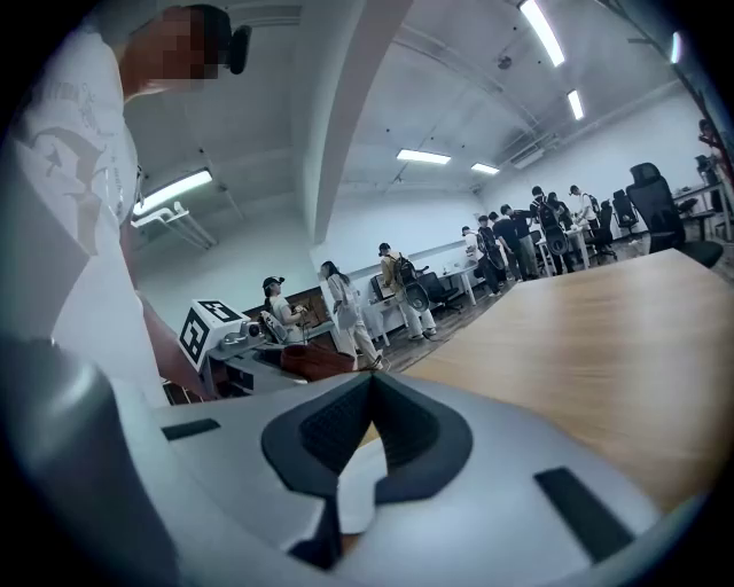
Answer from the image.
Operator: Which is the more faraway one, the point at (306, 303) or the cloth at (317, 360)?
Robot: point at (306, 303)
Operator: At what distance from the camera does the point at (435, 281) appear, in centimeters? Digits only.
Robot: 312.3
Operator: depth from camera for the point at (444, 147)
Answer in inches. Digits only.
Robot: 95.9
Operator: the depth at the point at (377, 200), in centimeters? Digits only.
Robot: 306.5
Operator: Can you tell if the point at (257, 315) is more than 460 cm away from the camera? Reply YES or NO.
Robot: NO
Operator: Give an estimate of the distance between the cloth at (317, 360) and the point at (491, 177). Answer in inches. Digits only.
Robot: 217.5
